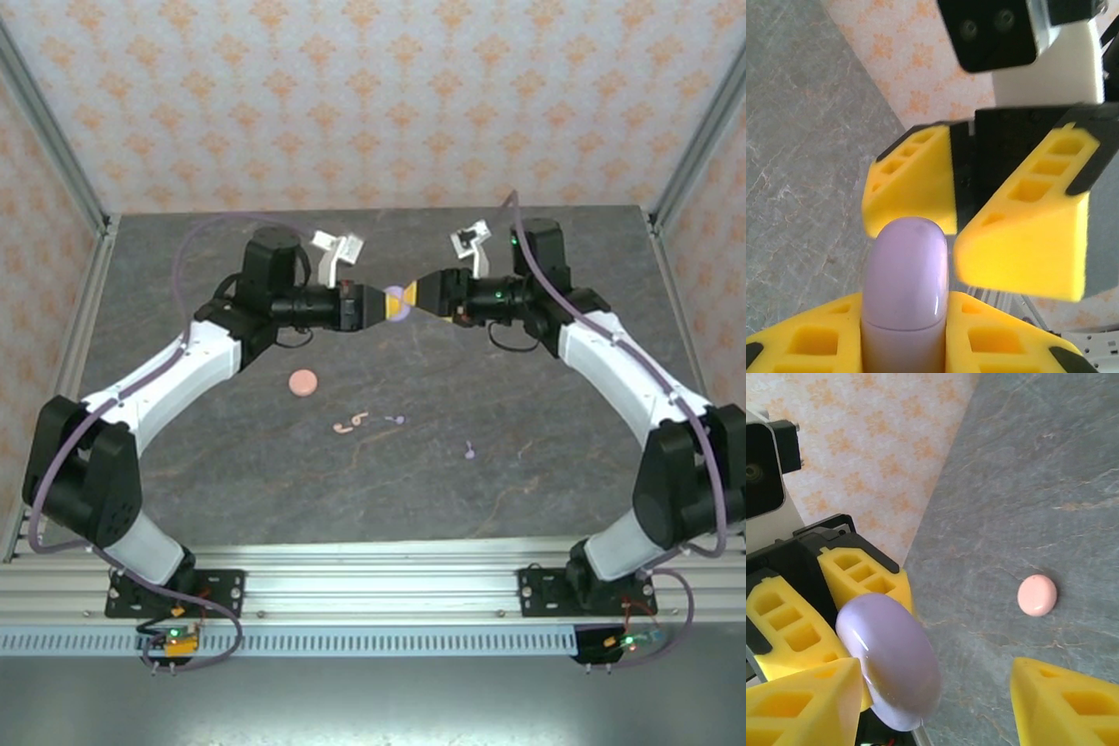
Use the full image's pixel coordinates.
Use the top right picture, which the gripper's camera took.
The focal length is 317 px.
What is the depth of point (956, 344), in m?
0.063
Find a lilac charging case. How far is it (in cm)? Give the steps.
Location: (904, 293)
Opposite edges: (862, 301), (947, 301)
Span in the image = 947 - 862 = 85 px
Real span ~ 1.9 cm
Depth = focal length * real span / span in the image = 317 * 1.9 / 85 = 7.1 cm
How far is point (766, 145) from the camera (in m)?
0.385
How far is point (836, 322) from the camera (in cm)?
7.1
